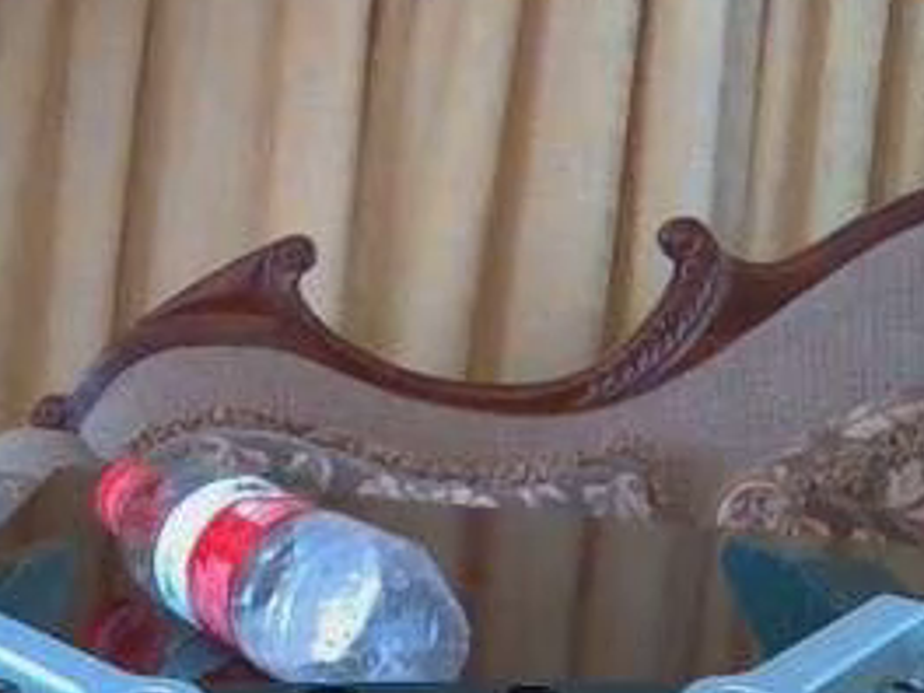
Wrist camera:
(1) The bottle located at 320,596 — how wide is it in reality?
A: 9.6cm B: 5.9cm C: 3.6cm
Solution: B
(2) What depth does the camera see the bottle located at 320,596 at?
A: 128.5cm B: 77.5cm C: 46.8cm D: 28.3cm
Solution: C
